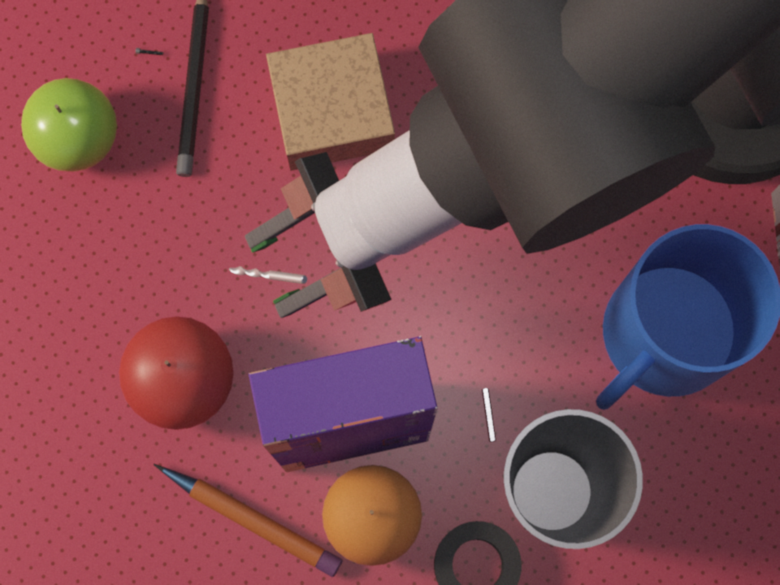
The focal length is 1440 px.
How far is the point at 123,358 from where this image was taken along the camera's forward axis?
897mm

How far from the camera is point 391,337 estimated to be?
95.0 centimetres

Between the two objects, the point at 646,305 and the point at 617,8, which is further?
the point at 646,305

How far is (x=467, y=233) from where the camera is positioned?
96.4 centimetres

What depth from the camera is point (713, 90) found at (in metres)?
0.91

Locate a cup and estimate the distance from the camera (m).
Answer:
[573,478], 0.928 m

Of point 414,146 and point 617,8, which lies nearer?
point 617,8

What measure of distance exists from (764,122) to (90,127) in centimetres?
41.9

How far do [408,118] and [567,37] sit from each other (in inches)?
13.44

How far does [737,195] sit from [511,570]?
29.4 cm

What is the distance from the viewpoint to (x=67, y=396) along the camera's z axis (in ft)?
3.09

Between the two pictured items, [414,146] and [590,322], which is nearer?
[414,146]

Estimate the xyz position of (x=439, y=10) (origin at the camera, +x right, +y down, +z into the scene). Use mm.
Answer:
(34, -194, 996)

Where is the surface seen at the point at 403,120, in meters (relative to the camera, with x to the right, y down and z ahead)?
(0.009, -0.117, 0.980)

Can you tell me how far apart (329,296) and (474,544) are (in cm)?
20.8

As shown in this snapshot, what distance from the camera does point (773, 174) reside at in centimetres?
95.7

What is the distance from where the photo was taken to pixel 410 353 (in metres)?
0.77

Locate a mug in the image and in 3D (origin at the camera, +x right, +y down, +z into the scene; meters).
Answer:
(689, 313), at (0.197, 0.014, 0.950)

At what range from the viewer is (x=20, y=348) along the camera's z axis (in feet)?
3.11
